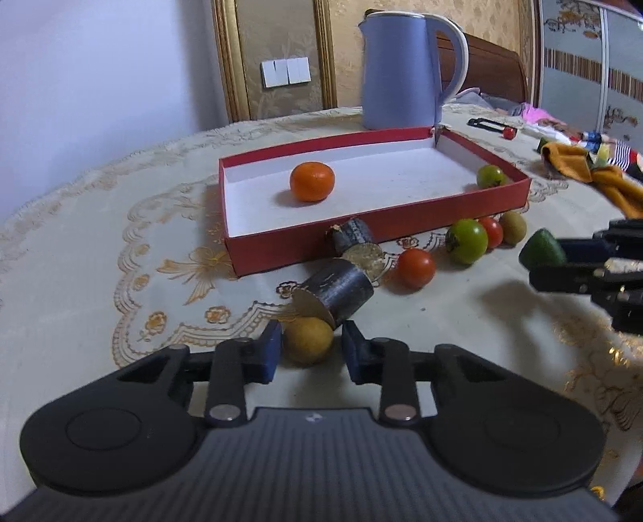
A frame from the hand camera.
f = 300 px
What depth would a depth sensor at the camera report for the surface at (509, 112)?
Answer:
49.7 inches
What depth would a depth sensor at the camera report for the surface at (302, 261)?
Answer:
8.8 inches
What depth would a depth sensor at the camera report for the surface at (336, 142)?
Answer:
14.6 inches
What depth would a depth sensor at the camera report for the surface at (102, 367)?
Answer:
6.0 inches
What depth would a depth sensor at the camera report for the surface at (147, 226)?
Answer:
11.5 inches
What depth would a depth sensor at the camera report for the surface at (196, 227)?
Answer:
11.0 inches
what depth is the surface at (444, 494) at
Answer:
1.4 inches
